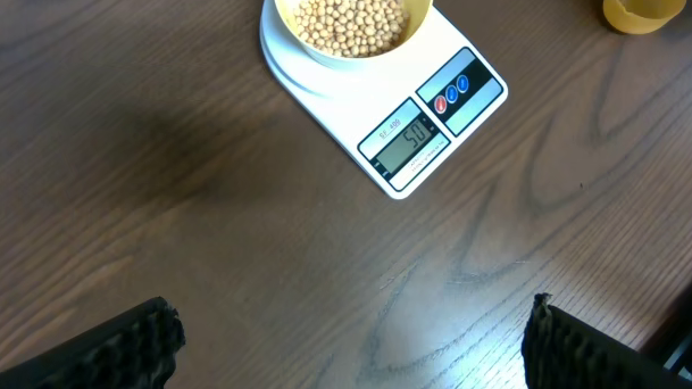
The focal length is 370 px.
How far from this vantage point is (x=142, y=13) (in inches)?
14.00

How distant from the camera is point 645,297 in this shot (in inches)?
13.06

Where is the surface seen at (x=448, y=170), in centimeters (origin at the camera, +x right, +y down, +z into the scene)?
(9.5, -2.3, 34.2)

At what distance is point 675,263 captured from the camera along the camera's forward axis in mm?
337

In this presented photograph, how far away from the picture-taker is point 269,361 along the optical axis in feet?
1.034

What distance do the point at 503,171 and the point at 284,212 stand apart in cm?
20.7

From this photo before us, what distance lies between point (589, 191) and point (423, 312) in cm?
19.6

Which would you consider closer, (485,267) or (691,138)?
(485,267)

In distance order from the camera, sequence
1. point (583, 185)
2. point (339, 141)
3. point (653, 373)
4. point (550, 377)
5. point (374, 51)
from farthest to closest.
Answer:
point (583, 185)
point (339, 141)
point (374, 51)
point (550, 377)
point (653, 373)

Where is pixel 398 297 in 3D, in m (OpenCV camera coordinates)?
(0.046, 0.091, 0.325)

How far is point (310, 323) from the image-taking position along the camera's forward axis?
32.0cm

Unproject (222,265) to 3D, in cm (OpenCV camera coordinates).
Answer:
(-10.8, 6.2, 32.5)

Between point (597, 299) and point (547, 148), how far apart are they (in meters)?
0.147

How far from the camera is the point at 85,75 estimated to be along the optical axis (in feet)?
1.133

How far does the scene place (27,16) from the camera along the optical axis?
0.352 meters

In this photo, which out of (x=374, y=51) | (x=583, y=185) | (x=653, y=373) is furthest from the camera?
(x=583, y=185)

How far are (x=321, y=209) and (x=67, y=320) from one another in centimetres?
23.3

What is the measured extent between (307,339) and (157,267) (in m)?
0.144

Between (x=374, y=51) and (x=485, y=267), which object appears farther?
(x=485, y=267)

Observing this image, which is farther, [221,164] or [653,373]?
[221,164]

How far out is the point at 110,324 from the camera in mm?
78

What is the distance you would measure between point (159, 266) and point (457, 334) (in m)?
0.267

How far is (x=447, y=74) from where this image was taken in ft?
1.090
